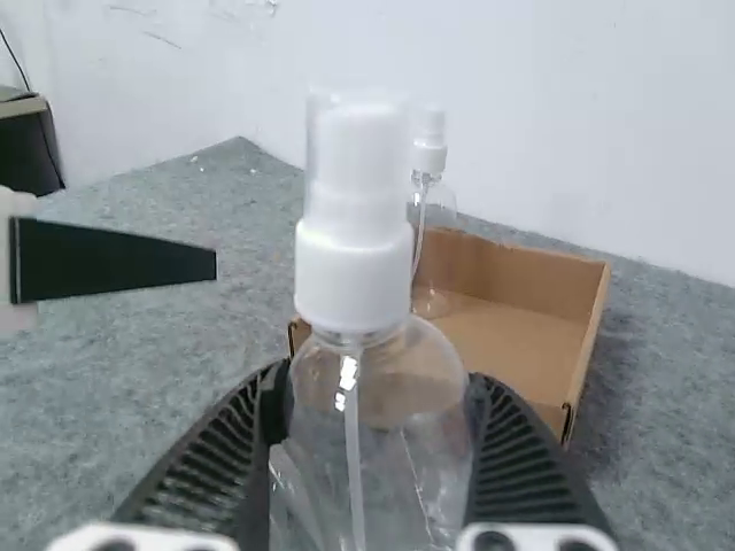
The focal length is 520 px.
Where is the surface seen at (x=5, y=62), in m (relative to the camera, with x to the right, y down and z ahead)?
(-0.803, -0.459, 1.101)

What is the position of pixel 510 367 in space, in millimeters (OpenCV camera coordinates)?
(81, 57, 323)

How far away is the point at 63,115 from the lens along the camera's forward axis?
1.03 meters

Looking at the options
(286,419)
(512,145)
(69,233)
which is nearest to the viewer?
(286,419)

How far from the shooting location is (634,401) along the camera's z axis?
0.30m

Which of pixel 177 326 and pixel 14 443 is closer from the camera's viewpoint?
pixel 14 443

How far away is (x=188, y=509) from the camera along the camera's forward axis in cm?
8.1

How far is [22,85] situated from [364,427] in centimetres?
131.5

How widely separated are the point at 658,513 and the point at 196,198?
19.80 inches

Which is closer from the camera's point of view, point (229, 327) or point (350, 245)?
point (350, 245)

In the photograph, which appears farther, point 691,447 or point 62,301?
point 62,301

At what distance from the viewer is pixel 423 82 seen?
50.1cm

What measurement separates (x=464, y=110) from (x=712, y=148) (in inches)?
8.09

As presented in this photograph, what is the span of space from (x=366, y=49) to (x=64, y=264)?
452 millimetres

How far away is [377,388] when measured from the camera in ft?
0.35

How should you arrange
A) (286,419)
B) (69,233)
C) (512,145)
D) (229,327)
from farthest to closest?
(512,145) → (229,327) → (69,233) → (286,419)

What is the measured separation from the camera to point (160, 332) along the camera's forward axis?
0.36 metres

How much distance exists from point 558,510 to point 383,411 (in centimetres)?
3.8

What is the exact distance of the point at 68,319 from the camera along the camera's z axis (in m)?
0.37

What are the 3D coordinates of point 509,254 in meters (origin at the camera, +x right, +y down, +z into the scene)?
(0.092, -0.016, 0.366)

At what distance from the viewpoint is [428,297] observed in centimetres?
38.8

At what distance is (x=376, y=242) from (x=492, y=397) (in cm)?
4.4

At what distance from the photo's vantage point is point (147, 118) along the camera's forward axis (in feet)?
2.74
